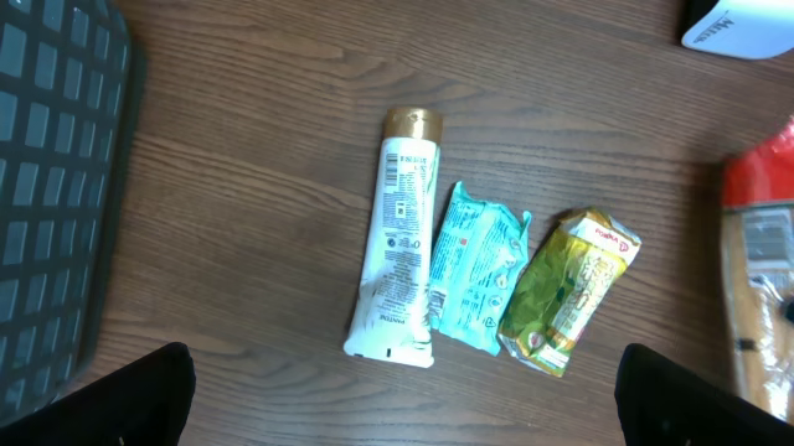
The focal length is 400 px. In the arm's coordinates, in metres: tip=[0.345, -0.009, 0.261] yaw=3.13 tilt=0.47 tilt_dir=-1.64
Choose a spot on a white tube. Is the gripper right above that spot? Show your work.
White tube: pixel (390, 327)
Going straight down, the gripper lands at: (388, 268)
Offset right in the image ≈ 0.002 m
Offset up in the image ≈ -0.048 m
Image right, in the arm's axes = (cos(yaw), sin(yaw)) = (cos(3.13), sin(3.13)) = (-1.000, 0.012)
Image up, in the arm's axes = (-sin(yaw), cos(yaw)) = (-0.012, -1.000)
Move = offset right * image right + offset up * image up = 0.002 * (-1.000, 0.012) + (-0.048) * (-0.012, -1.000) = (-0.001, 0.048) m
New position = tip + move = (0.345, -0.009) + (-0.001, 0.048) = (0.344, 0.039) m
Length of the move = sqrt((-0.001)^2 + 0.048^2) = 0.048 m
Lined up (within 0.02 m)? 0.048 >= 0.02, so no
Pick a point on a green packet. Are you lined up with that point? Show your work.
Green packet: pixel (480, 249)
Going straight down, the gripper lands at: (388, 268)
Offset right in the image ≈ 0.078 m
Offset up in the image ≈ 0.016 m
Image right, in the arm's axes = (cos(yaw), sin(yaw)) = (cos(3.13), sin(3.13)) = (-1.000, 0.012)
Image up, in the arm's axes = (-sin(yaw), cos(yaw)) = (-0.012, -1.000)
Move = offset right * image right + offset up * image up = 0.078 * (-1.000, 0.012) + 0.016 * (-0.012, -1.000) = (-0.078, -0.015) m
New position = tip + move = (0.345, -0.009) + (-0.078, -0.015) = (0.267, -0.024) m
Length of the move = sqrt((-0.078)^2 + (-0.015)^2) = 0.079 m
Lined up (within 0.02 m)? 0.079 >= 0.02, so no
